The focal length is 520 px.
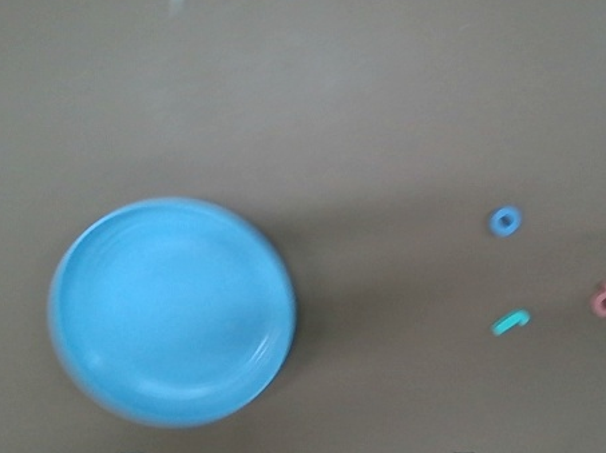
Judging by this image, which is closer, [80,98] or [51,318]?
[80,98]

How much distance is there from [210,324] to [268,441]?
13.3 centimetres

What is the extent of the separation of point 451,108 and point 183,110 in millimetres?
222

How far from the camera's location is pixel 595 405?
0.495 m

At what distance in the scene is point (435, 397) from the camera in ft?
1.591

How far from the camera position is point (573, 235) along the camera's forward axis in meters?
0.466

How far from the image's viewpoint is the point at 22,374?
1.524 ft

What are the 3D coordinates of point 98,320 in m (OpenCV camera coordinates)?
(-0.175, 0.081, 0.449)

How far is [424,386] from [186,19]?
15.05 inches

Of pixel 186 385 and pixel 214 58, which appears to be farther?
pixel 186 385

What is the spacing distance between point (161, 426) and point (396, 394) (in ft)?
0.735

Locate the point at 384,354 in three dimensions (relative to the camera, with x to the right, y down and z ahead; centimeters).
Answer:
(7.7, 12.1, 47.6)

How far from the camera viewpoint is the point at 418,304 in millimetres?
469

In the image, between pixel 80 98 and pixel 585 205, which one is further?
pixel 585 205

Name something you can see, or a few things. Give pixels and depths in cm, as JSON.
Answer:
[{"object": "blue plate", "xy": [171, 310], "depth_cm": 45.4}]

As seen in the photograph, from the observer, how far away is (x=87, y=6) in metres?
0.418

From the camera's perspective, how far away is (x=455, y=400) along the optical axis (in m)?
0.487

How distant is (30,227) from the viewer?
44.4 centimetres
